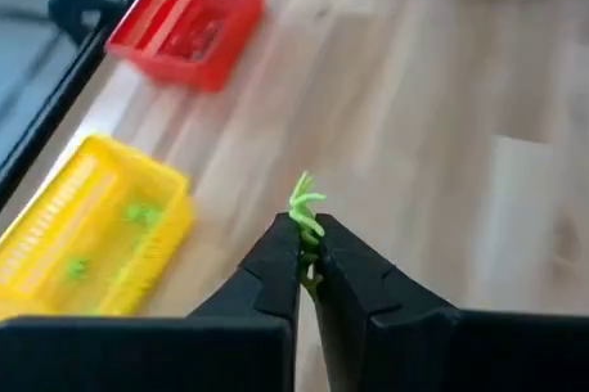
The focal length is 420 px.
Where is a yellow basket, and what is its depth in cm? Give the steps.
Pixel: (75, 262)
Endpoints: (33, 205), (143, 295)
Size in the image = √((143 − 33)² + (295 − 205)²) = 142 px
Real size ≈ 11.5 cm
Depth = focal length × real size ÷ size in the image = 420 × 11.5 ÷ 142 = 34.0 cm
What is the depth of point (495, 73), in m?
0.352
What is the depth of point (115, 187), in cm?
37.4
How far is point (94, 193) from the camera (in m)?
0.363
